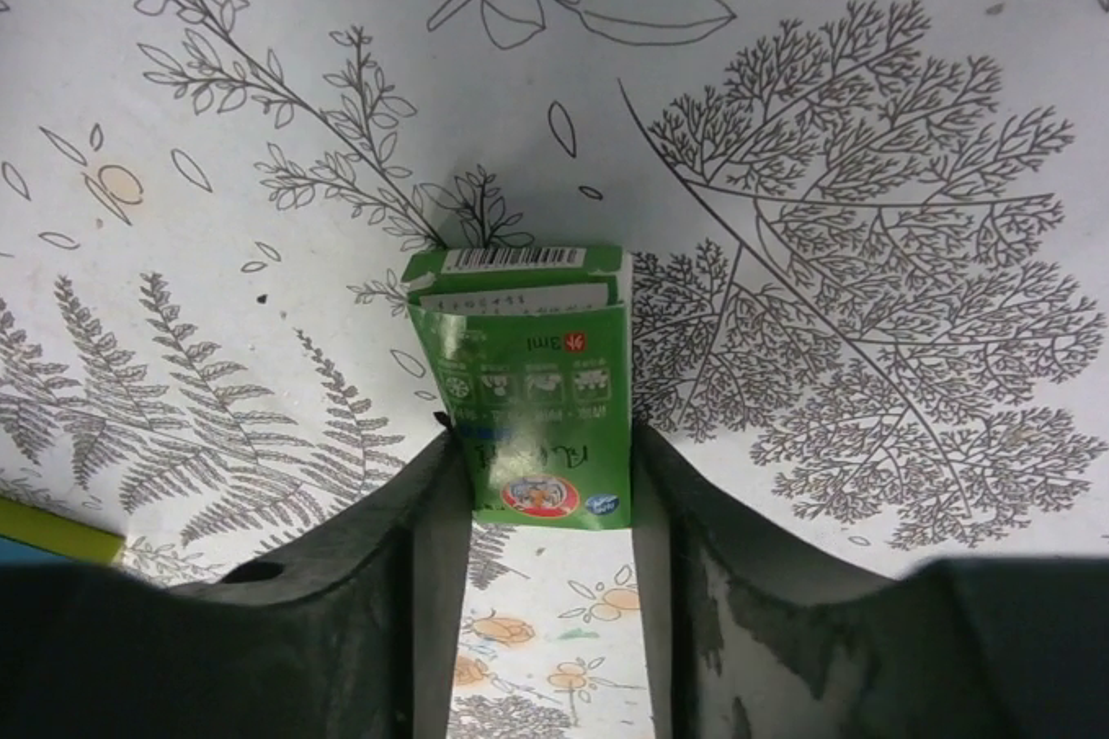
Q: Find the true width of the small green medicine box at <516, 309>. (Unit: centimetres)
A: I'd estimate 3.2 centimetres.
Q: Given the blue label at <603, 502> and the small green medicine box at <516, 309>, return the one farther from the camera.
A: The blue label is further.
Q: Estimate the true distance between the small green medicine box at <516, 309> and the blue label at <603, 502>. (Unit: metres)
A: It comes to 0.048 metres.
